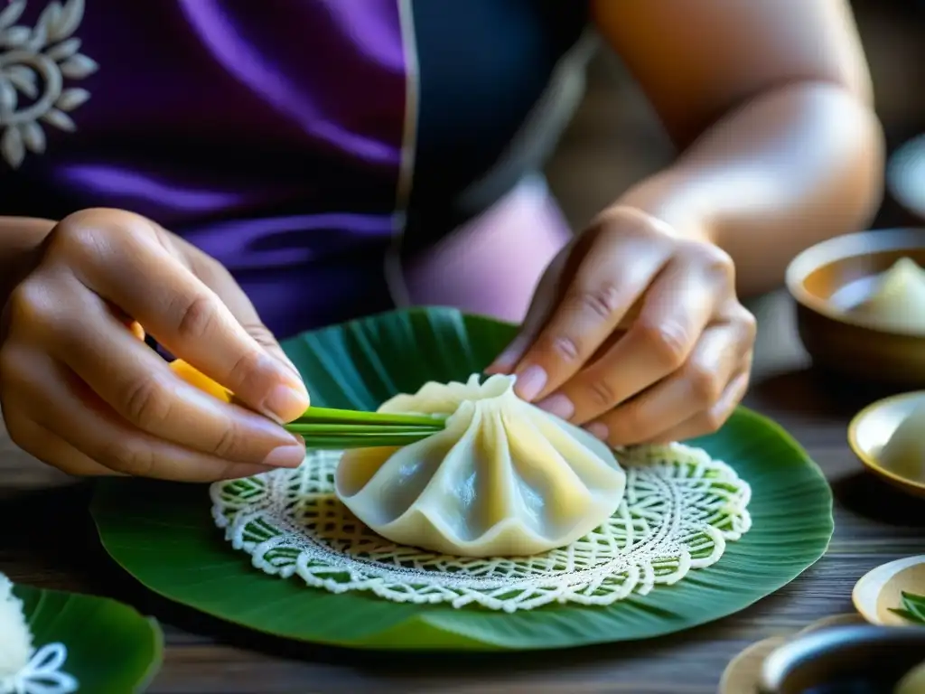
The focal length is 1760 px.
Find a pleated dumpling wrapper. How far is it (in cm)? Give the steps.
Location: (482, 476)
Edges: (338, 473), (623, 476)
Size in pixels = sqrt((623 - 338)^2 + (476 - 473)^2) = 285 px
True size: about 9.0 cm
Distance = focal length * true size / size in pixels = 1760 * 9.0 / 285 = 55.6 cm
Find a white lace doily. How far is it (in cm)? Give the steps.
Location: (576, 574)
Edges: (232, 544), (750, 526)
Size in pixels = sqrt((750 - 232)^2 + (544 - 526)^2) = 518 px
True size: about 15.6 cm
Distance = focal length * true size / size in pixels = 1760 * 15.6 / 518 = 53.0 cm
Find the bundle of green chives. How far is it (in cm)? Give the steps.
Location: (361, 427)
Edges: (285, 427), (443, 427)
Size in pixels = 443 - 285 = 158 px
True size: about 4.8 cm
Distance = focal length * true size / size in pixels = 1760 * 4.8 / 158 = 53.5 cm
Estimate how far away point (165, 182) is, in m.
0.672
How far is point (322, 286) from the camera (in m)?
0.721
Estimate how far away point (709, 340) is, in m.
0.596
